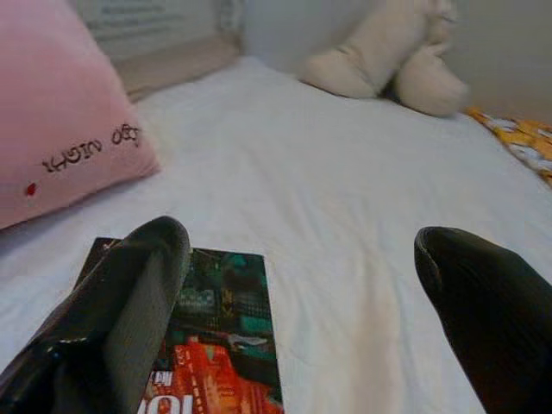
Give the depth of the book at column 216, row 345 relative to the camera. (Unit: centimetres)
24.3 cm
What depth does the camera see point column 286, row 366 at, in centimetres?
24.9 cm
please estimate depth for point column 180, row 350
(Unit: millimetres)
234 mm
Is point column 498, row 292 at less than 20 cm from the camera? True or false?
True
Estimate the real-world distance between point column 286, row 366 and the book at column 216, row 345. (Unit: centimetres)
5.3 cm
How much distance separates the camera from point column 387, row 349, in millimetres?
279 mm
